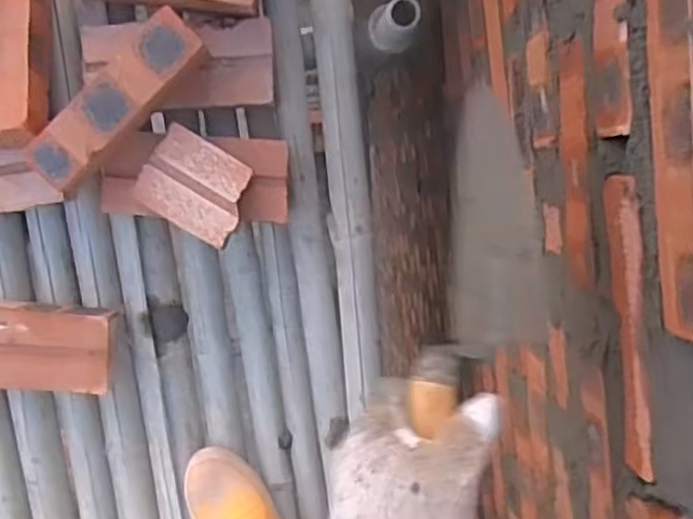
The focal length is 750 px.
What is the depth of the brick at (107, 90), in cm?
75.7
